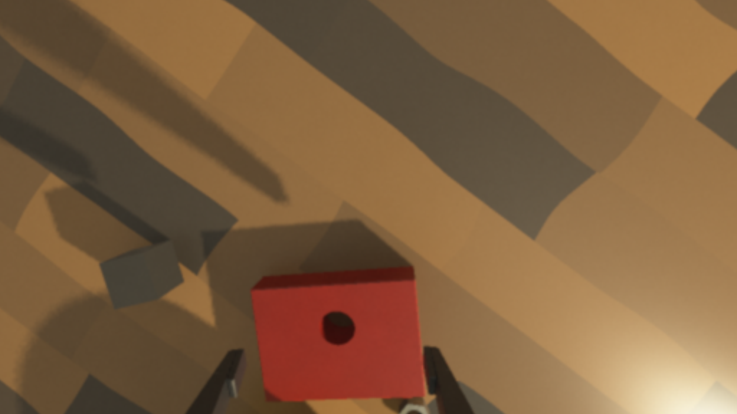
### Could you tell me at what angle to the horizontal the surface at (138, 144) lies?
Approximately 0 deg

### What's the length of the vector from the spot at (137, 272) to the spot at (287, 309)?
Approximately 2.6 in

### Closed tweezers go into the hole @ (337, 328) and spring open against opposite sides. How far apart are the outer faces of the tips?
Approximately 0.6 in

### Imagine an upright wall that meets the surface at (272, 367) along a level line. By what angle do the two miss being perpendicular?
Approximately 0 deg

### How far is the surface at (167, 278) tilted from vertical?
Approximately 0 deg

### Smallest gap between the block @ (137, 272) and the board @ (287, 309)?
Approximately 1.6 in

